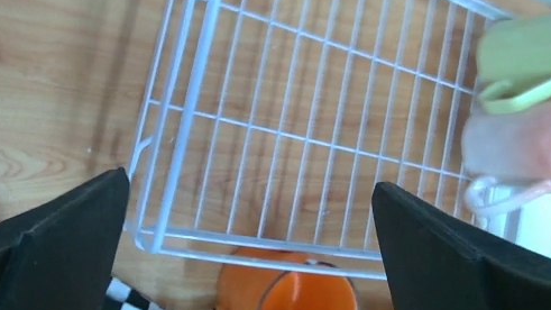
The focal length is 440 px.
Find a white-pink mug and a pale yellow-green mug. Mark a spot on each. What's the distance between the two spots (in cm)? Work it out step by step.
White-pink mug: at (543, 147), depth ≈ 35.9 cm
Pale yellow-green mug: at (531, 60), depth ≈ 39.1 cm
Gap in the image plane ≈ 7.8 cm
Depth gap = 39.1 − 35.9 = 3.2 cm
Total distance = √(gap in the image plane² + depth gap²) = √(7.8² + 3.2²) = 8.4 cm
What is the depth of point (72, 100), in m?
0.33
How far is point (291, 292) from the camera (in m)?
0.38
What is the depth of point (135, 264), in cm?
34.6
